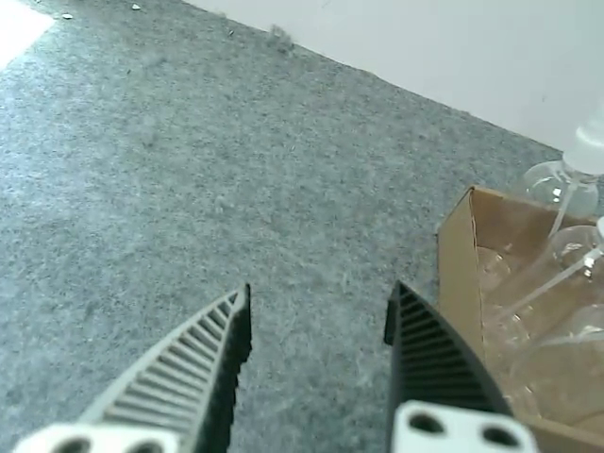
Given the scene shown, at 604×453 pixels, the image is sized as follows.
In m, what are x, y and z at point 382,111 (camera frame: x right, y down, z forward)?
(0.079, -0.112, 0.407)

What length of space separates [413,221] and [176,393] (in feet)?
0.866

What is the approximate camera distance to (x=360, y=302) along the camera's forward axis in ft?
0.875

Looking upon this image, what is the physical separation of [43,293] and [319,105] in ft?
0.886

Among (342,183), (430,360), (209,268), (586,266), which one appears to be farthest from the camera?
(342,183)

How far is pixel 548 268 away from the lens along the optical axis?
223 millimetres

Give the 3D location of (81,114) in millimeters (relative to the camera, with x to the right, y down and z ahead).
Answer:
(-167, -88, 327)

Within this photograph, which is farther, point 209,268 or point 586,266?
point 209,268

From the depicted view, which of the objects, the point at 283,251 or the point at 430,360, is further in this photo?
the point at 283,251

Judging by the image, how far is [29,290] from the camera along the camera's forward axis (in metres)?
0.234

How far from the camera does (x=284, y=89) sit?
40.0 centimetres

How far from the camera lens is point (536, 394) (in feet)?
0.822

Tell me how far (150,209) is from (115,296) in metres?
0.065

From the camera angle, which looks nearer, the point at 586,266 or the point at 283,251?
the point at 586,266

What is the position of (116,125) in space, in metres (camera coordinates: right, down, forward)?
(-0.140, -0.079, 0.326)

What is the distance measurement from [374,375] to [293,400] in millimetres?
49

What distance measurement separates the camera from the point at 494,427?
7.3 cm

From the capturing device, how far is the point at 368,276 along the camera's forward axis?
28.1 cm

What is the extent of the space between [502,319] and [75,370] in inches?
9.96

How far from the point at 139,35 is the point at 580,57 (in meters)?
0.399

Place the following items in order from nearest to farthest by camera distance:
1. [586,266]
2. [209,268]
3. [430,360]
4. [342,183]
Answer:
[430,360], [586,266], [209,268], [342,183]

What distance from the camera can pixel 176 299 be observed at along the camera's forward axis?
245 mm

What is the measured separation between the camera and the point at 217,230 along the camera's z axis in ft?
0.921
